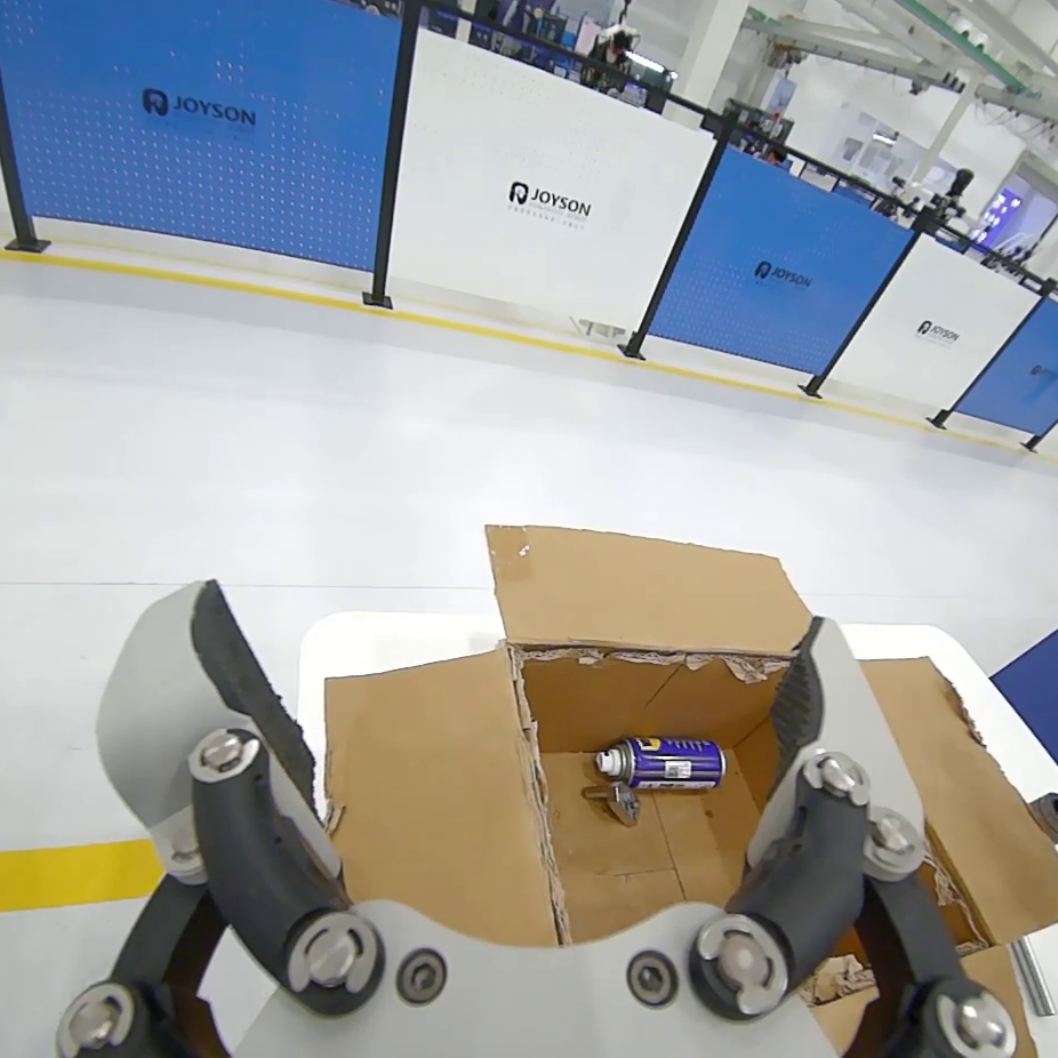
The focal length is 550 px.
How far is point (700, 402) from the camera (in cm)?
313.2
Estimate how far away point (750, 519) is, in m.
2.389
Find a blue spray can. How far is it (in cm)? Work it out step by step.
Position in the image: (666, 762)
Edges: (594, 763), (727, 765)
Size in the image = √((727 - 594)² + (765 - 763)²) = 133 px
Actual size ≈ 12.3 cm
Distance = focal length · actual size / size in the image = 550 · 12.3 / 133 = 50.9 cm
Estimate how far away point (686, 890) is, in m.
0.455
